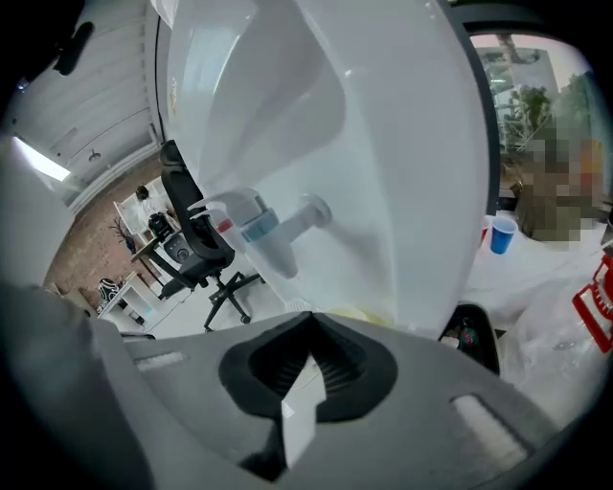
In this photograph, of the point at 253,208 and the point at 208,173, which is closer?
the point at 253,208

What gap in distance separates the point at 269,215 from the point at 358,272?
8.4 cm

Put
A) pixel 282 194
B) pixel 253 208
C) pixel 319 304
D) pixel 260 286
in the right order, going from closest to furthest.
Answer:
pixel 253 208, pixel 282 194, pixel 319 304, pixel 260 286

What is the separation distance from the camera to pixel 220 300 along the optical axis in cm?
105.6

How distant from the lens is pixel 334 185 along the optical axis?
0.080m

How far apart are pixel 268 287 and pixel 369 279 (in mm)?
1164

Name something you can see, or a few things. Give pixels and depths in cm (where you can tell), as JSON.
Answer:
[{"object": "water dispenser", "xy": [384, 144]}, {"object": "taps", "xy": [273, 233], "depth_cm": 7.9}]

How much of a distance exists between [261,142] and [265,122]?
16 mm

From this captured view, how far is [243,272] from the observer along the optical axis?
1.526m

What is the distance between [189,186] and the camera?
72.0 centimetres

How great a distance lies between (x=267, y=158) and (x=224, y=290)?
3.920ft

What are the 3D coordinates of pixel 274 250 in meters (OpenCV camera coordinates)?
(-0.020, 0.004, 0.082)

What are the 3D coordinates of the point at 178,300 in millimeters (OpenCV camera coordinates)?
(-1991, 890, 1672)

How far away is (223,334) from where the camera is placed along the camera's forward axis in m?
0.058

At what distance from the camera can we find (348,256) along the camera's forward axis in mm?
113

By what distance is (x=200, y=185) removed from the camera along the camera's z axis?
188 mm

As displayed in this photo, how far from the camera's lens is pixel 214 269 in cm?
85.9

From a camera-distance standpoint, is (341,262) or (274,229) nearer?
(274,229)
